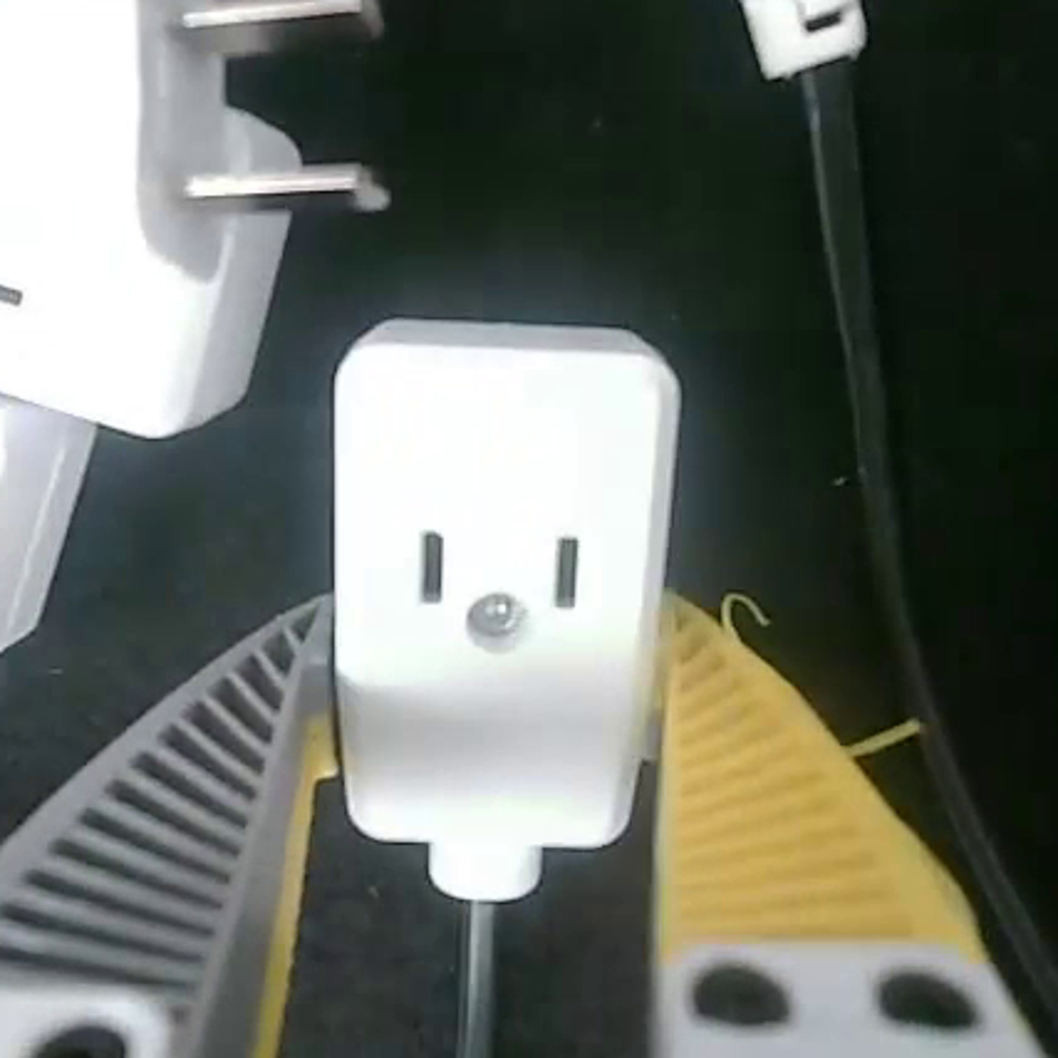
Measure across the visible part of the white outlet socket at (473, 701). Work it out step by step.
Real span ≈ 3.3 cm
Edges: (336, 696), (658, 710)
Span in the image = √((658 - 336)² + (710 - 696)²) = 322 px
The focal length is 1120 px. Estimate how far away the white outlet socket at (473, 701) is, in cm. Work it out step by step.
Depth = focal length · real span / span in the image = 1120 · 3.3 / 322 = 11.5 cm
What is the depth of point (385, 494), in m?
0.109
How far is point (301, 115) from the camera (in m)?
0.121
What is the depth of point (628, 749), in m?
0.116
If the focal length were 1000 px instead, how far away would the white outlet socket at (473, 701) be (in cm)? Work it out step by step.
Depth = focal length · real span / span in the image = 1000 · 3.3 / 322 = 10.2 cm
